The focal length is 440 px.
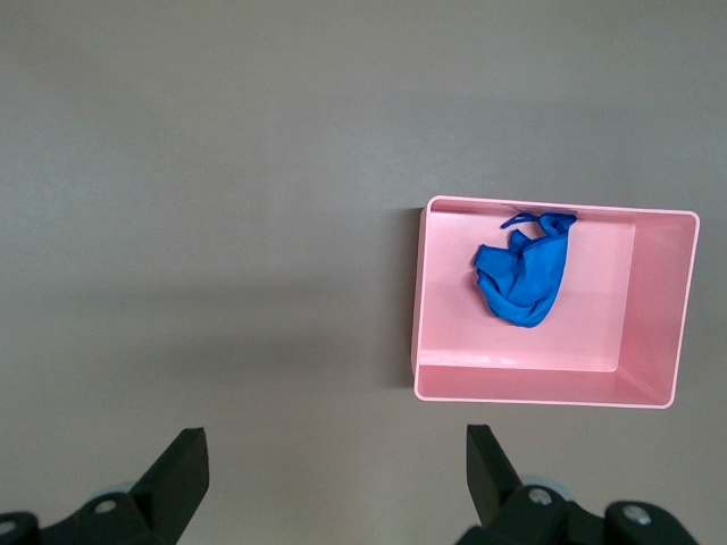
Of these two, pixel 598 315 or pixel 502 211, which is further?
pixel 598 315

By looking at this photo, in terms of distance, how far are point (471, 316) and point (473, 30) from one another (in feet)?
1.246

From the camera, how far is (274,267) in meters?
0.599

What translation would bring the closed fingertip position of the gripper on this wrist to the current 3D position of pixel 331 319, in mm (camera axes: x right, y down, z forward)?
(-38, 3, 448)

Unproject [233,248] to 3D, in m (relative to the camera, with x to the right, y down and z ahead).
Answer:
(-0.179, -0.035, 0.594)

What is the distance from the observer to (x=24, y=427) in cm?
61.7

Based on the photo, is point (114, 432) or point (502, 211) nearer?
point (502, 211)

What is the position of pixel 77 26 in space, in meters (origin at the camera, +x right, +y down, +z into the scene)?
(-0.365, -0.313, 0.551)

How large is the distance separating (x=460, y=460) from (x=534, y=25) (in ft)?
2.001

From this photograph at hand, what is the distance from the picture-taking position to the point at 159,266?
593 mm

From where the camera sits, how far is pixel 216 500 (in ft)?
2.105

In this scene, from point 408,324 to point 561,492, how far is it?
35.1 cm

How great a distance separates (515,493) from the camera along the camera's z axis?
0.110m

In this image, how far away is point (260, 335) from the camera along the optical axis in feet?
2.004

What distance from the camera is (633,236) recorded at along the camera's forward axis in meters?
0.609

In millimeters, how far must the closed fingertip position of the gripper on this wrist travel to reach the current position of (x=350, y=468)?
528

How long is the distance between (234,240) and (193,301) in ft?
0.336

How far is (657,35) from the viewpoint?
575mm

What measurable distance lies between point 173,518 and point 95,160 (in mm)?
583

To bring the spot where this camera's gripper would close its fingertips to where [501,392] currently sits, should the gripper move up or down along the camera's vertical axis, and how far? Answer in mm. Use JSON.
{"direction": "down", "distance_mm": 90}

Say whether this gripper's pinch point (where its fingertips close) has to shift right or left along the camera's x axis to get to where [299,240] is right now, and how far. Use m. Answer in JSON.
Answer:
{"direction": "left", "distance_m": 0.080}

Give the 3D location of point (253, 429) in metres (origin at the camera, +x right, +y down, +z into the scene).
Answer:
(-0.161, 0.223, 0.629)

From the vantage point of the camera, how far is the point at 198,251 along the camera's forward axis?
59.2 cm

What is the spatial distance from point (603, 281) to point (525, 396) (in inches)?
8.30
